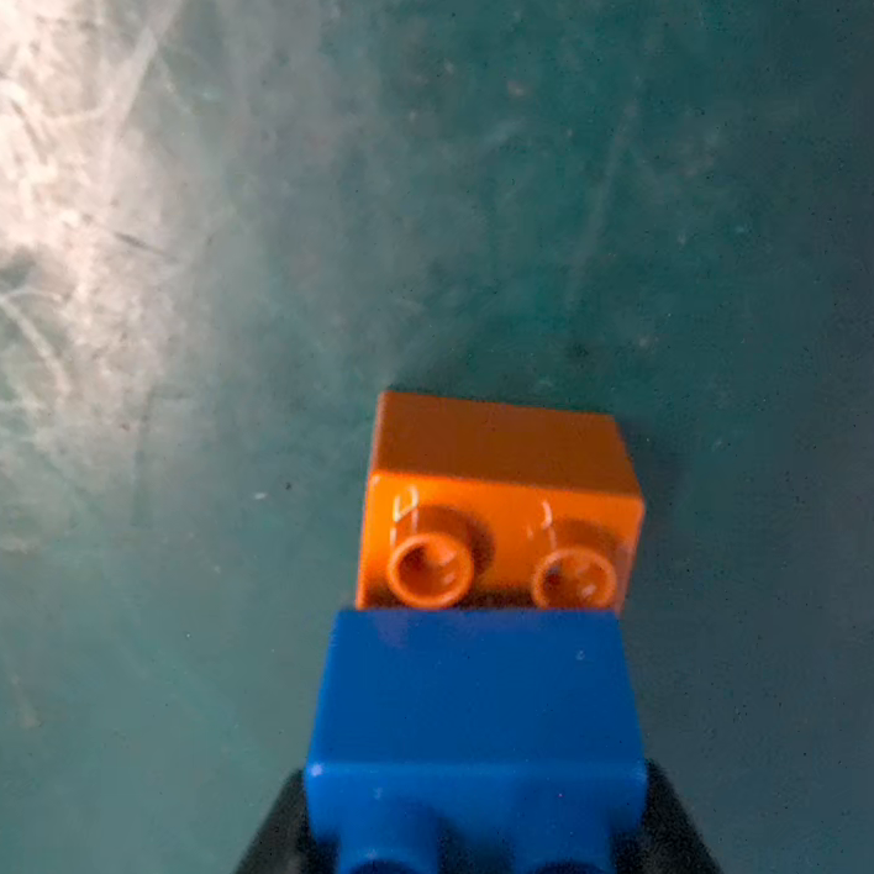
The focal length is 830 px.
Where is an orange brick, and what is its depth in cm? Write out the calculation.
Location: (501, 491)
Edge pixels: (366, 498), (641, 523)
Size in the image = √((641 − 366)² + (523 − 498)²) = 276 px
Actual size ≈ 3.1 cm
Distance = focal length × actual size / size in the image = 830 × 3.1 / 276 = 9.3 cm
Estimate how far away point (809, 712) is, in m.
0.133
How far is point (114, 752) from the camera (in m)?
0.132
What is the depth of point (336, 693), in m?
0.080
